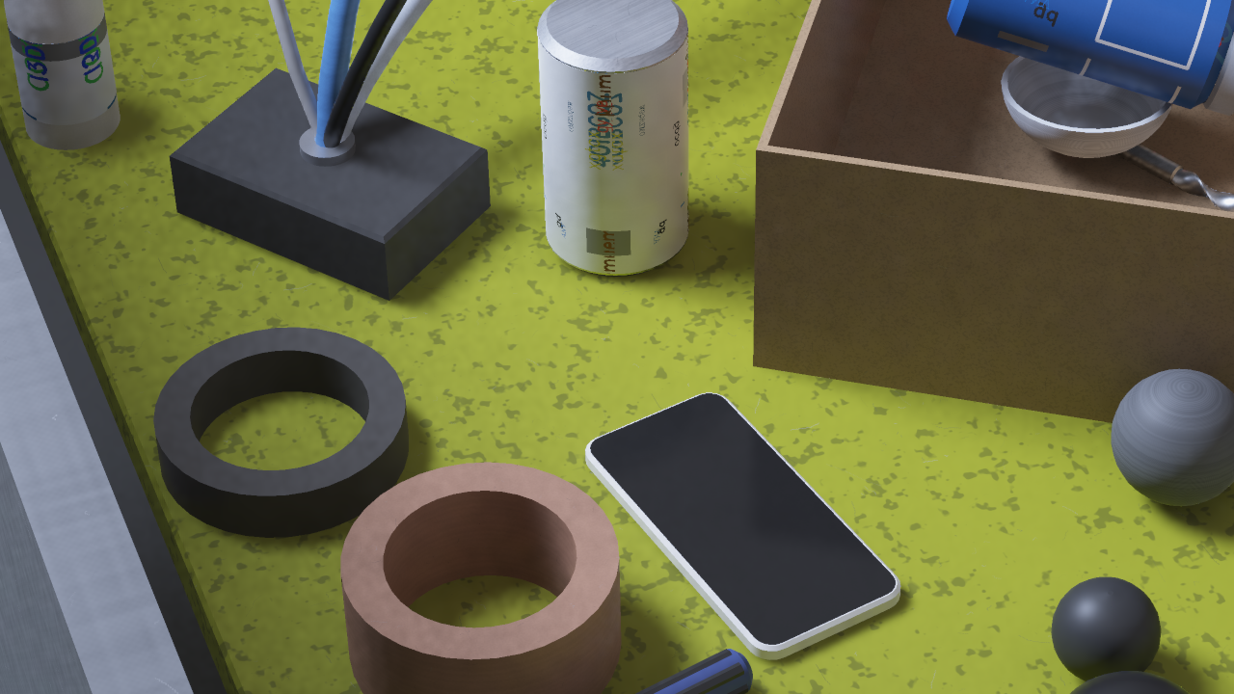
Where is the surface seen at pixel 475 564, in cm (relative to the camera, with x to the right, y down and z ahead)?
(-5.8, 8.9, 129.2)

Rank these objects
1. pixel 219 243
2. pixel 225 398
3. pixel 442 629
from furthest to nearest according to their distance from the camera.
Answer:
pixel 219 243 → pixel 225 398 → pixel 442 629

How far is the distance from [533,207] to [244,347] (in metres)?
0.176

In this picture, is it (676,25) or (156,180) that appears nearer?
(676,25)

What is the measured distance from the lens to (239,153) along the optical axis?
1.453 metres

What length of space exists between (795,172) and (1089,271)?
0.129m

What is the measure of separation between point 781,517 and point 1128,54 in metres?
0.284

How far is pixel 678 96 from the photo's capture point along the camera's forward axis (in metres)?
1.387

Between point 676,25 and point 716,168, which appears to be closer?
point 676,25

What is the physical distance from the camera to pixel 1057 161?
1.493m

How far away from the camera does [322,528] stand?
4.321 feet

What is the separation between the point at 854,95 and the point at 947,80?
1.86 inches

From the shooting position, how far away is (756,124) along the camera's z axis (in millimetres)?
1524

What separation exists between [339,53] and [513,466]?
0.824ft

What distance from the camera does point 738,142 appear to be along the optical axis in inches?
59.61

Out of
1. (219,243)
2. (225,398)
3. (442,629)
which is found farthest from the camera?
(219,243)

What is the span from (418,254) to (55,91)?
0.202 meters

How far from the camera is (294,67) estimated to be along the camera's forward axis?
56.50 inches

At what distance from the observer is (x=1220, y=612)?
1.273 meters

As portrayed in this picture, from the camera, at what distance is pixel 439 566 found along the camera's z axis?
1.285 m

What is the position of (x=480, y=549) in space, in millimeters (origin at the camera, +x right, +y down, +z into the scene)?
(-56, 83, 1286)

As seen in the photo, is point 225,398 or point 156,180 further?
point 156,180

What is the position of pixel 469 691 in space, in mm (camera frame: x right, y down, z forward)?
(-57, 132, 1207)
